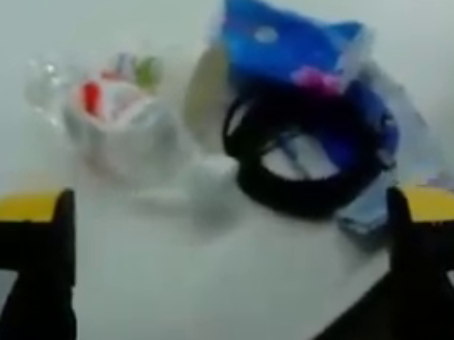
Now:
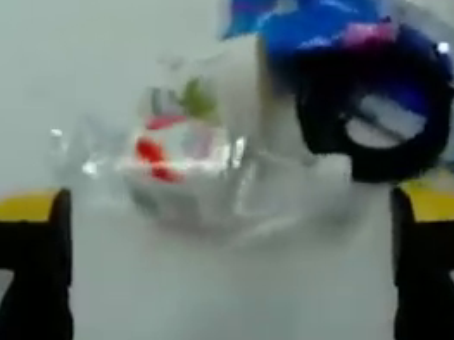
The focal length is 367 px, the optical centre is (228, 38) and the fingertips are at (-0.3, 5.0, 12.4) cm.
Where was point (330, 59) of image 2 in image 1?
[278, 90]
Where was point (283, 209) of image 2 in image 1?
[175, 184]
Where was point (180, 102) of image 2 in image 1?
[136, 70]
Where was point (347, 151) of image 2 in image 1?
[247, 163]
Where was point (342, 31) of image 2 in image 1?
[297, 70]
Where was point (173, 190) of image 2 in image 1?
[94, 128]
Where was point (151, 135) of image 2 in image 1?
[99, 81]
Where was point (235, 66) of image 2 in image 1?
[184, 58]
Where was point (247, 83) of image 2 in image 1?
[185, 74]
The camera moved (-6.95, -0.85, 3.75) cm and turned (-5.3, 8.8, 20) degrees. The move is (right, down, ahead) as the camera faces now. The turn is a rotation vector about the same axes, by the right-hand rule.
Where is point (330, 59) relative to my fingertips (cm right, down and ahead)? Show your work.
In image 1: (278, 90)
Lens distortion: small
With the camera's turn undone = (278, 90) rotated by (5.3, -8.8, -20) degrees = (231, 46)
Disparity in x = 231 - 330 = -99 px
Pixels from centre = 231 - 228 = 3 px
Depth = (focal length × move right - pixels from centre × move ahead) / disparity = (367 × (-6.95) - 3 × 3.75) / (-99) = (-2550.65 - 11.25) / (-99) = -2561.9 / (-99) = 25.9 cm
Right of the camera ≈ 7.4 cm
Down from the camera ≈ 1.5 cm
Offset = (right, down, depth) - fingertips = (7.4, 1.5, 25.9) - (-0.3, 5.0, 12.4) = (7.7, -3.5, 13.5) cm
Would closing now pinch that exact spot? no
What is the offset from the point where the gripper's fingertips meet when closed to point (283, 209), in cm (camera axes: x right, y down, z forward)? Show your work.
In image 1: (175, 184)
Lens distortion: large, but it mostly cancels out here
With the camera's turn undone = (175, 184) rotated by (5.3, -8.8, -20) degrees = (167, 168)
Disparity in x = 167 - 283 = -116 px
Pixels from centre = 167 - 228 = -61 px
Depth = (focal length × move right - pixels from centre × move ahead) / disparity = (367 × (-6.95) - (-61) × 3.75) / (-116) = (-2550.65 - (-228.75)) / (-116) = -2321.9 / (-116) = 20.0 cm
Right of the camera ≈ 3.3 cm
Down from the camera ≈ 10.2 cm
Offset = (right, down, depth) - fingertips = (3.3, 10.2, 20.0) - (-0.3, 5.0, 12.4) = (3.6, 5.2, 7.6) cm
Would closing now pinch that exact spot? no
